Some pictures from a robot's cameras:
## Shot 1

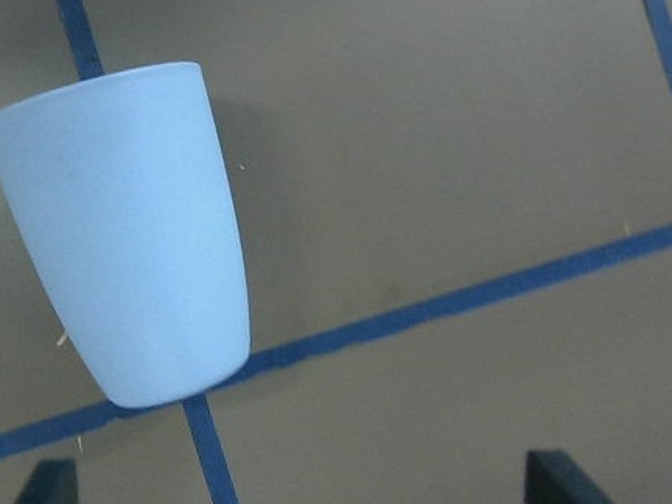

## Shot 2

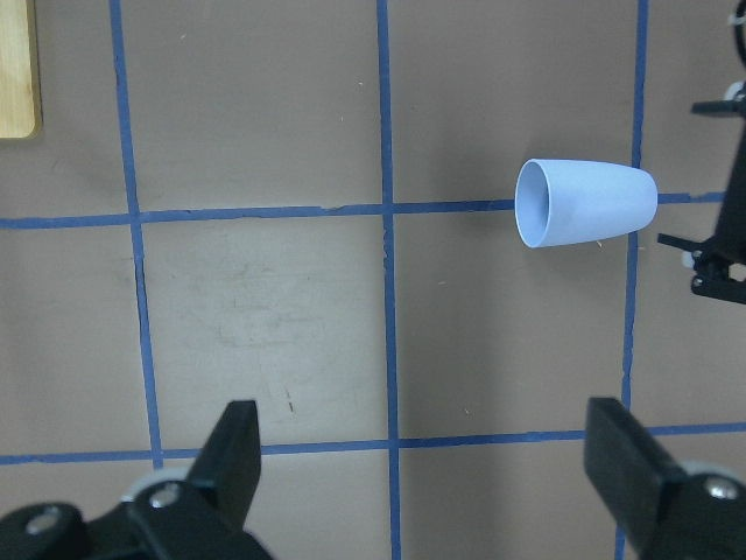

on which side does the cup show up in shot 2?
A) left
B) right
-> B) right
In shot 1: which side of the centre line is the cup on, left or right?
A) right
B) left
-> B) left
